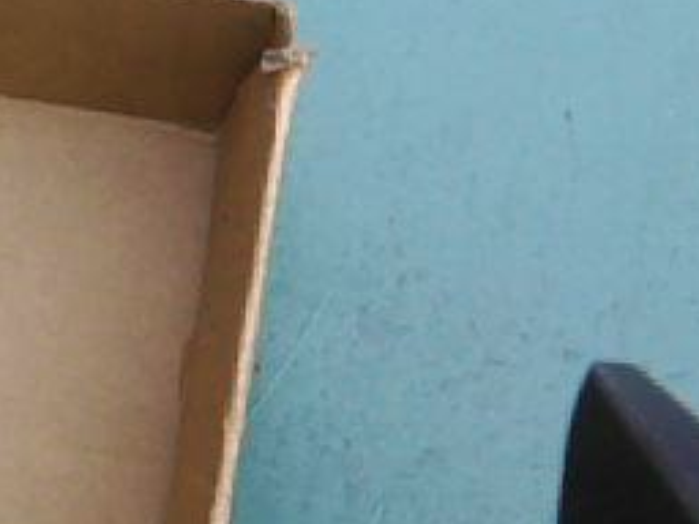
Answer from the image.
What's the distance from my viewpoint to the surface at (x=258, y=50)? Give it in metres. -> About 0.320 m
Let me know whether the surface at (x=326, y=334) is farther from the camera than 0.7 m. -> No
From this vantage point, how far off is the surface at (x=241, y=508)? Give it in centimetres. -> About 36.4 cm
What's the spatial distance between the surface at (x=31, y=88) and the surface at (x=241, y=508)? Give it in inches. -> About 5.0 in
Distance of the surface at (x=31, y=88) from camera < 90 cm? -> Yes
